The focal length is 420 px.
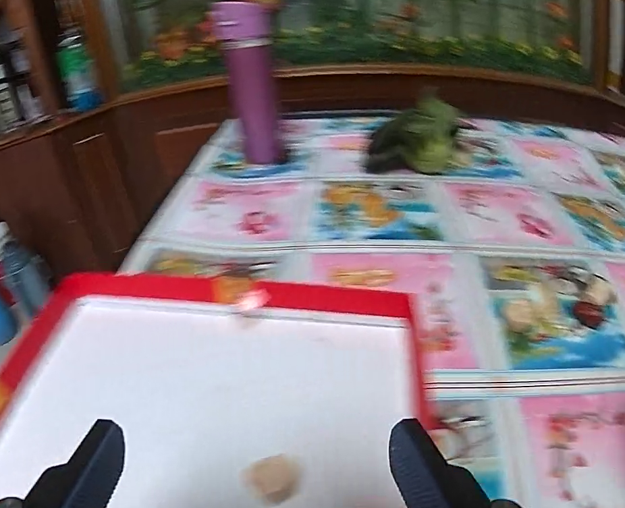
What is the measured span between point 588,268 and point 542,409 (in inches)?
7.26

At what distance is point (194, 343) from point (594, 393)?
281 millimetres

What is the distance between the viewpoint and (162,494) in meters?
0.176

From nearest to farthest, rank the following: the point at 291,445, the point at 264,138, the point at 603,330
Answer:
1. the point at 291,445
2. the point at 603,330
3. the point at 264,138

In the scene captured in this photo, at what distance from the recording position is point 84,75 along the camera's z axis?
117.4 centimetres

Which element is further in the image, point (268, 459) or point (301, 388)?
point (301, 388)

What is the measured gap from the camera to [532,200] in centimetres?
43.7

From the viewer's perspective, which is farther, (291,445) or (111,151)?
(111,151)

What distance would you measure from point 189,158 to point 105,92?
395 millimetres

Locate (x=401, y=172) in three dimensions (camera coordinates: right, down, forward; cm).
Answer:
(11.1, -10.2, 49.9)

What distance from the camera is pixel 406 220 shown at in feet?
1.329

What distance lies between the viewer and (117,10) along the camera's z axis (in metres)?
1.150

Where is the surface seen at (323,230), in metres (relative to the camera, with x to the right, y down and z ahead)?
(0.011, -0.023, 0.395)

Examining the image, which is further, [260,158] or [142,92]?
[142,92]

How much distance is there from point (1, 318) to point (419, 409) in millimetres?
1664

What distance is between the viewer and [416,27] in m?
1.222

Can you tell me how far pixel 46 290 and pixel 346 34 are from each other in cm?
144.5

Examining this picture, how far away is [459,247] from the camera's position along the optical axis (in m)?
0.361

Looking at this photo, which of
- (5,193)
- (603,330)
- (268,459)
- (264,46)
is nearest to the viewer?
(268,459)

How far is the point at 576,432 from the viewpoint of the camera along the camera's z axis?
20.2 cm

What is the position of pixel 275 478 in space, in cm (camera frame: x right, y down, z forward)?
(-1.5, 10.5, 17.4)

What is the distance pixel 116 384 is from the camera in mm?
235

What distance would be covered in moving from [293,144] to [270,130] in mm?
75
